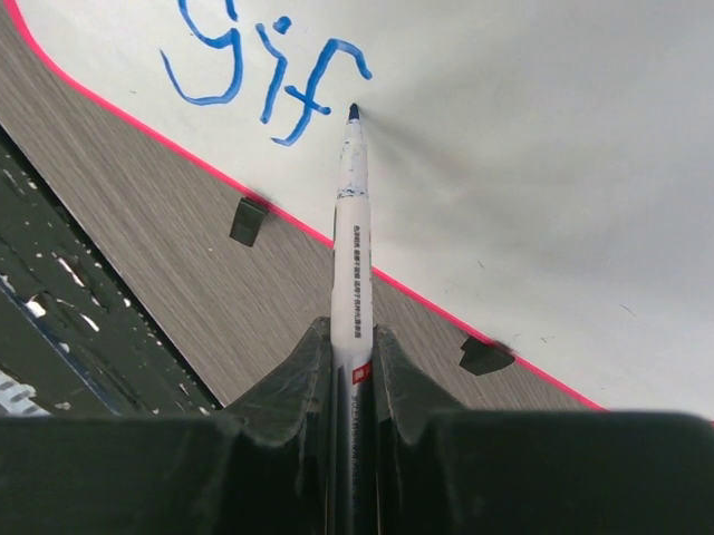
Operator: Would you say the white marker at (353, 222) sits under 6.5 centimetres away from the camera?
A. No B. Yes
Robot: A
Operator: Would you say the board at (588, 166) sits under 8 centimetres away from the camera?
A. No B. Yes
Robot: A
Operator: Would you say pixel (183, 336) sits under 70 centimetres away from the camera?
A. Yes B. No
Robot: A
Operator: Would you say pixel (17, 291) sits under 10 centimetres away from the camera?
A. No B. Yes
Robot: A
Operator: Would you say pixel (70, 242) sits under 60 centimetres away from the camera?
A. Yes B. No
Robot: A
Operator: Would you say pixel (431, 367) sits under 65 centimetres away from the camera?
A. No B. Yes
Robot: B
